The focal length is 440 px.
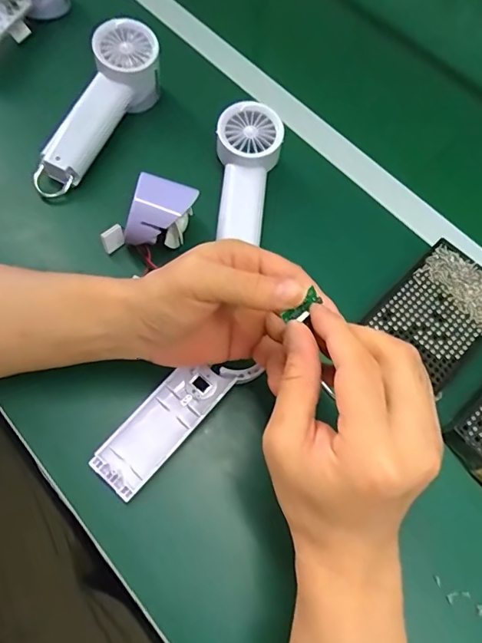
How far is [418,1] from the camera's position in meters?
0.722

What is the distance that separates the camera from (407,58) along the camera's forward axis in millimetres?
790

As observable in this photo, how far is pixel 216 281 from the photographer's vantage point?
25.6 centimetres

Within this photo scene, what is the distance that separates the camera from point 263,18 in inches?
41.42

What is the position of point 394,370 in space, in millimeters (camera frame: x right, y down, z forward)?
(77, 25, 223)

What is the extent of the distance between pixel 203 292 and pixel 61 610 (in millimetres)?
422

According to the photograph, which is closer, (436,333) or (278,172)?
(436,333)

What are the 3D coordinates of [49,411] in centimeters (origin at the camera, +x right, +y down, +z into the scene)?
(-15.5, 7.3, 35.8)

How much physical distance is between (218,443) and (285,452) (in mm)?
131

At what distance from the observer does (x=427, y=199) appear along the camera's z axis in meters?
0.979

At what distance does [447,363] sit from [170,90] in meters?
0.401

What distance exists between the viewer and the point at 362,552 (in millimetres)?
228

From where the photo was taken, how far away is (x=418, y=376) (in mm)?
221

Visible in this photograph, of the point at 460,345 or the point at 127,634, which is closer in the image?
the point at 460,345

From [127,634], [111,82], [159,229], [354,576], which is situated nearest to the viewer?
[354,576]

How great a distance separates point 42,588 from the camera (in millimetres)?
474

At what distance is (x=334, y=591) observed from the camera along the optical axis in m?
0.226

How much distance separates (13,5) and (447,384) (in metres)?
0.576

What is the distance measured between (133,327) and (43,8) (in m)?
0.476

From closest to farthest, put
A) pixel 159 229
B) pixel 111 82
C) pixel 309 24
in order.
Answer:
pixel 159 229, pixel 111 82, pixel 309 24

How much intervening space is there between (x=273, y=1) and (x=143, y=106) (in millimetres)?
763

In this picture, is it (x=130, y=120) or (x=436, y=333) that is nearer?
(x=436, y=333)

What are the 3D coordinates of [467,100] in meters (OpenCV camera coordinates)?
(0.420, -0.409, 0.821)
